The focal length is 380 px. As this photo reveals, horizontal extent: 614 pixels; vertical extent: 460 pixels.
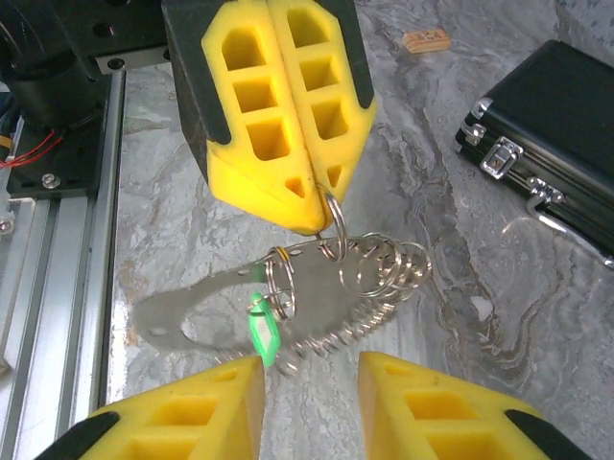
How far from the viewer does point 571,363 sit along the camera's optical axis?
295mm

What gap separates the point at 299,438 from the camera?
0.246 meters

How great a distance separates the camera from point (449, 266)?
0.331 m

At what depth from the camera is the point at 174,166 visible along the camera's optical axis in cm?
35.7

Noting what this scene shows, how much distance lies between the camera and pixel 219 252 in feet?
1.027

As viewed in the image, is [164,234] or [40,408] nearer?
[40,408]

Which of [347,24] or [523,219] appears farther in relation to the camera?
[523,219]

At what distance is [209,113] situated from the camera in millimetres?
93

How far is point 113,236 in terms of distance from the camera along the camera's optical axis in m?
0.316

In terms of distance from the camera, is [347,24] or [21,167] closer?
[347,24]

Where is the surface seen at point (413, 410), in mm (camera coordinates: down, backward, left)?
(35, -72, -20)

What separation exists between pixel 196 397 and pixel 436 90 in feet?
1.596

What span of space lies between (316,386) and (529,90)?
1.158 ft

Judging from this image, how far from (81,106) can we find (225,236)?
0.182 metres

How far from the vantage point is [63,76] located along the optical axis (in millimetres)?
307

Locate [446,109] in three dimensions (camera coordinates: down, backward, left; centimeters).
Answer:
(-14.7, -45.3, -16.8)

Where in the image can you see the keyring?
[379, 268]

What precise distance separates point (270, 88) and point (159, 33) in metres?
0.048
